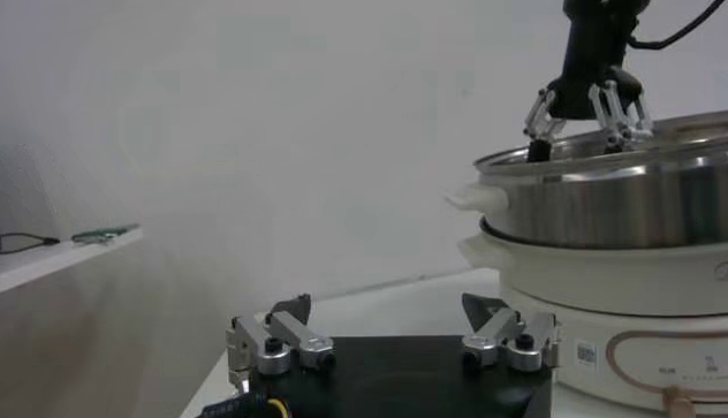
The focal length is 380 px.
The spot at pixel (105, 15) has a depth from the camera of 66.8 centimeters.
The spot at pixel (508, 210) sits 36.2 centimeters from the camera.
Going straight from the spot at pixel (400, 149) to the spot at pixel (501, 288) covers 34.0 centimeters.
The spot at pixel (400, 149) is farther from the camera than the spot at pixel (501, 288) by 26.2 centimeters.
